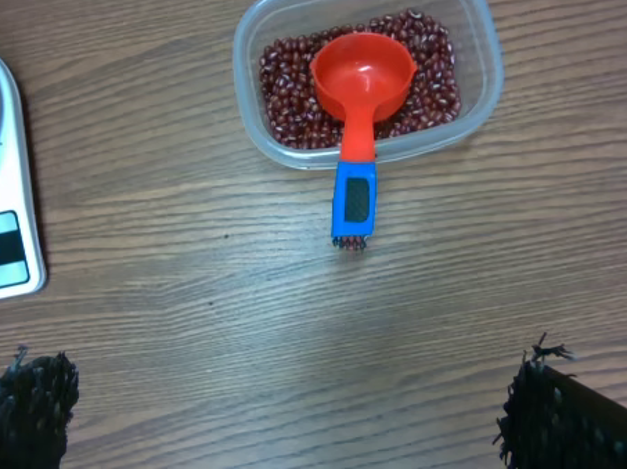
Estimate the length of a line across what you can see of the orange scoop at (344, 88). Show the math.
True span ≈ 6.0 cm
Edges: (313, 72), (393, 113)
Span in pixels = √((393 − 313)² + (113 − 72)²) = 90 px
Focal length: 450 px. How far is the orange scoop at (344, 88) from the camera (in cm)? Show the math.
Distance = focal length × true span ÷ span in pixels = 450 × 6.0 ÷ 90 = 30.0 cm
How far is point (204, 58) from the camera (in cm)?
35.7
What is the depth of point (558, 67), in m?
0.34
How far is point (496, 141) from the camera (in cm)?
33.3
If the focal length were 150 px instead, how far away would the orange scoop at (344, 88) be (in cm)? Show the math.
Distance = focal length × true span ÷ span in pixels = 150 × 6.0 ÷ 90 = 10.0 cm
